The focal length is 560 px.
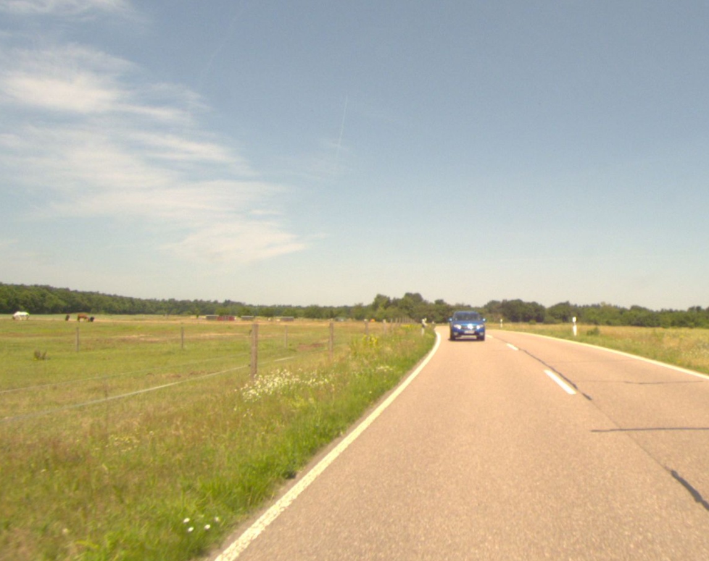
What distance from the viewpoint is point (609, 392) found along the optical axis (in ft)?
32.4

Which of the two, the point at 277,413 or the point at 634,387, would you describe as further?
the point at 634,387

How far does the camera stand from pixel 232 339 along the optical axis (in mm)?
44765

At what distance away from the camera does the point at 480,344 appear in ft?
84.7

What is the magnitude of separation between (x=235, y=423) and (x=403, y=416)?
245 centimetres

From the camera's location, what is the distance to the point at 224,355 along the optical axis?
31.1 metres

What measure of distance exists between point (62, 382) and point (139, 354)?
39.4 feet

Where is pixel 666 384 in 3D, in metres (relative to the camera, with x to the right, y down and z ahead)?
(6.53, 2.15, 10.53)

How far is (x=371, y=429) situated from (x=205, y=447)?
2.18m

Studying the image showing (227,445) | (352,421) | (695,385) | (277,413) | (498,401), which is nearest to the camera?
(227,445)

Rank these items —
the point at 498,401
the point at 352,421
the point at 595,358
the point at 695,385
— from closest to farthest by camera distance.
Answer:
1. the point at 352,421
2. the point at 498,401
3. the point at 695,385
4. the point at 595,358

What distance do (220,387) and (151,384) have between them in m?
4.16

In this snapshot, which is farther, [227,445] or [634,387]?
[634,387]

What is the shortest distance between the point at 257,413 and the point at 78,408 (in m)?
5.51

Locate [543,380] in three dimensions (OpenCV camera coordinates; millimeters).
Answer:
(4361, 2256, 12185)

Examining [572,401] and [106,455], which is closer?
[106,455]

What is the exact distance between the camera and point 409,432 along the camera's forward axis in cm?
763

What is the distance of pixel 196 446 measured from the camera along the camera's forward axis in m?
7.00

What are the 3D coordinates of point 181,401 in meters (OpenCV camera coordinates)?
(-3.43, 2.57, 13.06)

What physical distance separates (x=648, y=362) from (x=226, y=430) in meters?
12.3

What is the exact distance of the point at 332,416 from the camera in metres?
8.36

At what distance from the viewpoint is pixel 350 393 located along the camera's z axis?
32.0 feet

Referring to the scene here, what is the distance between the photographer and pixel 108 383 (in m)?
19.3
